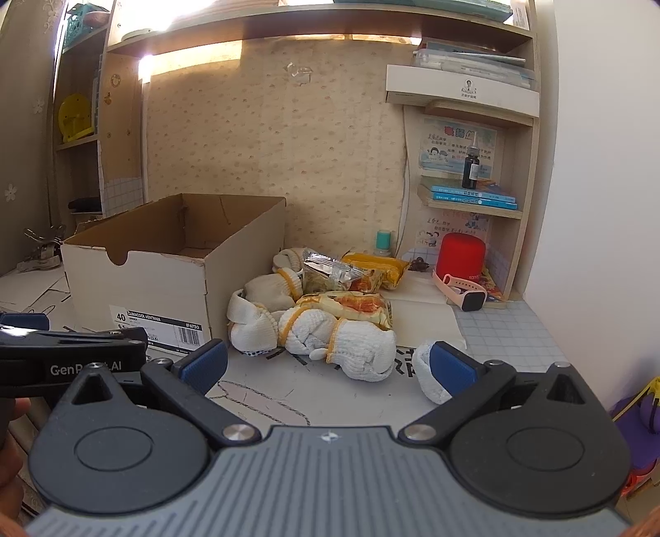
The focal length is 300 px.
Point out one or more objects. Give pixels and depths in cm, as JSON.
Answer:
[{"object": "pink smartwatch", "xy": [463, 291], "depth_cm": 46.3}, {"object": "red cylinder", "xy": [460, 256], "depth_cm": 46.0}, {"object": "dark bottle", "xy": [470, 161], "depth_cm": 42.7}]

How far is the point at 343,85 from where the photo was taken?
497 mm

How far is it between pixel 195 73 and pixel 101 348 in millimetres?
640

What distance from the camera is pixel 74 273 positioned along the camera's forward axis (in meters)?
0.282

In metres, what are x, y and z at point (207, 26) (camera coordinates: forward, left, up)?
(0.377, 0.215, 0.419)

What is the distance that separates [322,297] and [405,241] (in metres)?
0.282

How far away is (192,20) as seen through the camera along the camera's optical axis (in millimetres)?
359

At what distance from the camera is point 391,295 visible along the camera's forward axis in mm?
473

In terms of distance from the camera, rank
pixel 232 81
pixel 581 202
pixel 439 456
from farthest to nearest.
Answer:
1. pixel 232 81
2. pixel 581 202
3. pixel 439 456

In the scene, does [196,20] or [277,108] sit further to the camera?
[277,108]

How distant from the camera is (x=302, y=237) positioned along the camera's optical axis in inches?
24.91

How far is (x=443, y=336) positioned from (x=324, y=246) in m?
0.337

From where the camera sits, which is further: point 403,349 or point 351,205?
point 351,205

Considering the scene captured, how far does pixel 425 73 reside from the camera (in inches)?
13.45

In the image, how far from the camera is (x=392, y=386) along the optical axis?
11.60 inches

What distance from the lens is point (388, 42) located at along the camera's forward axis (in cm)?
44.8

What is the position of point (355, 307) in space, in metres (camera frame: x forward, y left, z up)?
(0.351, -0.028, -0.044)

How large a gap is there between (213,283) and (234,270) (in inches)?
2.22
